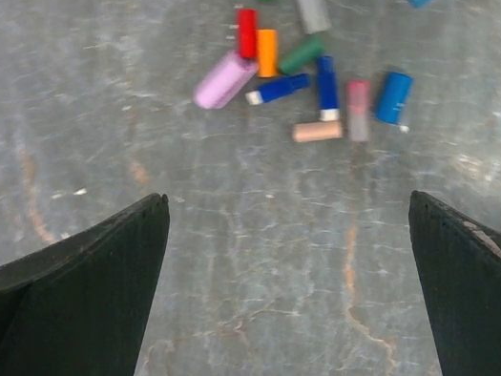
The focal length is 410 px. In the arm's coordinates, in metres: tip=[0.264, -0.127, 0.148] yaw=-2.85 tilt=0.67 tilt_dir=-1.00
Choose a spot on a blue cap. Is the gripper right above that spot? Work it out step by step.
Blue cap: pixel (400, 81)
Spot straight below the gripper: (330, 131)
Error right in the picture ≈ 0.042 m
Error up in the picture ≈ 0.033 m
Picture right, in the arm's axes = (cos(yaw), sin(yaw)) = (cos(-2.85), sin(-2.85)) = (-0.958, -0.287)
Picture up, in the arm's axes = (-sin(yaw), cos(yaw)) = (0.287, -0.958)
Move = error right × picture right + error up × picture up = 0.042 × (-0.958, -0.287) + 0.033 × (0.287, -0.958) = (-0.031, -0.044) m
New position = tip + move = (0.264, -0.127) + (-0.031, -0.044) = (0.233, -0.171) m
Distance to move = √((-0.031)² + (-0.044)²) = 0.054 m
Lined up (within 0.02 m)? 0.054 ≥ 0.02, so no
